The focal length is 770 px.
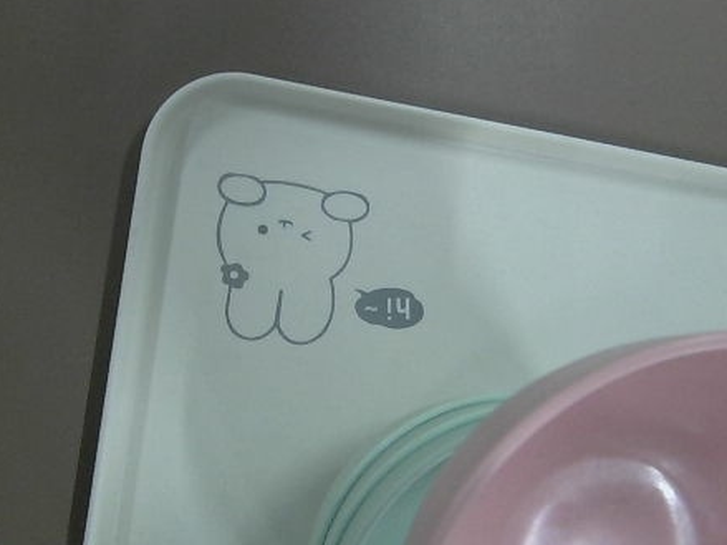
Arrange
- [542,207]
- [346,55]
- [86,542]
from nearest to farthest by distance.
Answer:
[86,542]
[346,55]
[542,207]

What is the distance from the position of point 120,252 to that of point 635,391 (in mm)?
183

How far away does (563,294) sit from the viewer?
0.328 meters

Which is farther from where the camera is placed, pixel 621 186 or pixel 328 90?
pixel 621 186

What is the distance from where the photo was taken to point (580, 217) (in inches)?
12.96

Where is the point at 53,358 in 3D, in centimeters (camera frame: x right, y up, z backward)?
(-11.2, -3.1, -27.6)

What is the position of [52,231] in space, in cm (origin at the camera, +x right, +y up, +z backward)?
(-11.3, 1.5, -27.5)

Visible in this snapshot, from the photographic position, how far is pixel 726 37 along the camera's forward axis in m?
0.347

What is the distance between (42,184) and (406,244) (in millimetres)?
140

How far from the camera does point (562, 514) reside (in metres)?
0.223

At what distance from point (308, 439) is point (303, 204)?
92mm

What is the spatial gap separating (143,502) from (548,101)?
22.8cm

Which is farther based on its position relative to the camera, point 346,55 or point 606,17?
point 606,17

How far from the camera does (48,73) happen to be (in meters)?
0.274

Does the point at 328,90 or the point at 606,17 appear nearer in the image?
the point at 328,90

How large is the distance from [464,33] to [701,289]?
0.503 ft

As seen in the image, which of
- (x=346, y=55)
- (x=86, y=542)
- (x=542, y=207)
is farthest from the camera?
(x=542, y=207)

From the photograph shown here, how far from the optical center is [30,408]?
0.275 meters

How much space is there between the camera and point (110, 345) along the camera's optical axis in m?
0.281

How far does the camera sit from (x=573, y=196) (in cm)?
32.8

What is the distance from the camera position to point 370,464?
0.296 metres

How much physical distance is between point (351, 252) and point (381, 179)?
0.031 m

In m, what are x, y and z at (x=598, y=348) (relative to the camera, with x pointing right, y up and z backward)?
(0.100, -0.032, -0.333)
